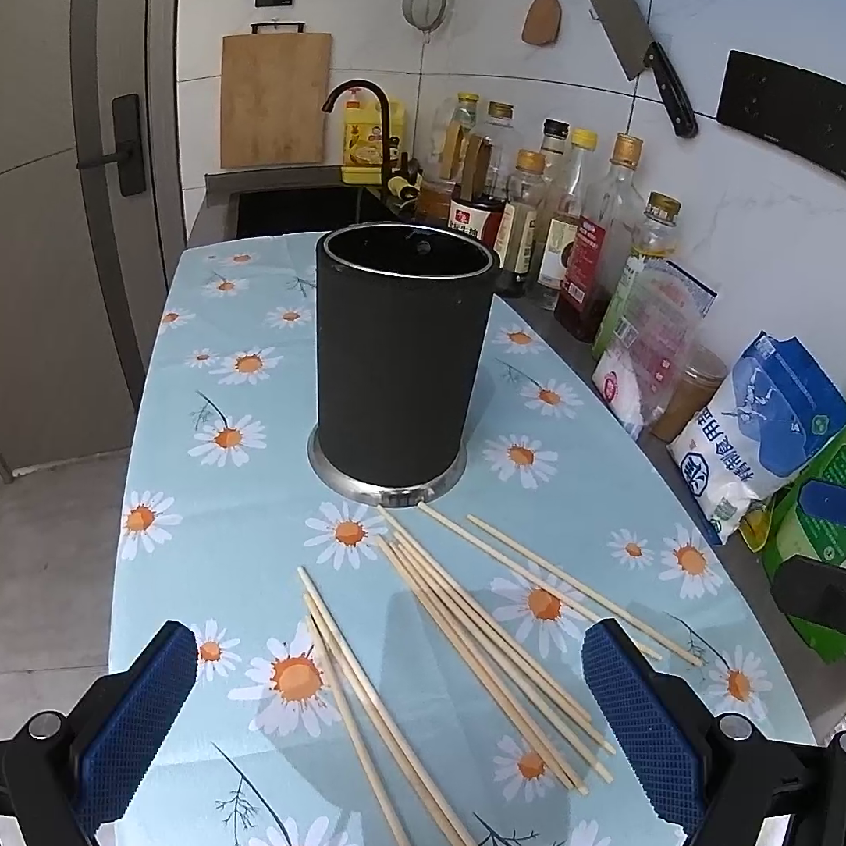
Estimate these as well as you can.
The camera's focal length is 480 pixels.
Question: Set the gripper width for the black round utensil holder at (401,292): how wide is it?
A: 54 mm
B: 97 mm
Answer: B: 97 mm

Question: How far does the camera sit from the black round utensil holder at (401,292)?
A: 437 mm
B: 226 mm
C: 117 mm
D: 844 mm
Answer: B: 226 mm

